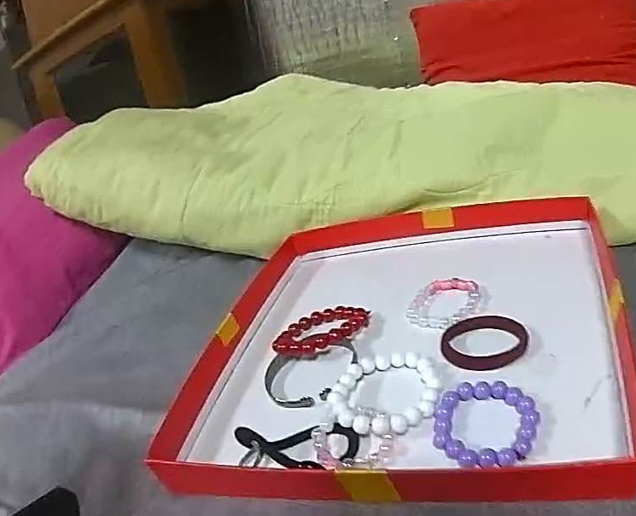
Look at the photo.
The actual distance between point x=557, y=465 and point x=544, y=322 is close to 132 millimeters.
In this image, the depth of point x=544, y=322 is roughly 300 millimeters.
The image puts point x=557, y=465 at a depth of 183 millimeters.
For point x=564, y=211 versus point x=265, y=85, the deeper object is point x=265, y=85.
Of point x=427, y=24 and point x=524, y=181, the lower depth value goes to point x=524, y=181.
The range from the camera to point x=586, y=397 is 238 millimeters.
The segment joining point x=524, y=181 and point x=586, y=397 has a length of 237 millimeters.
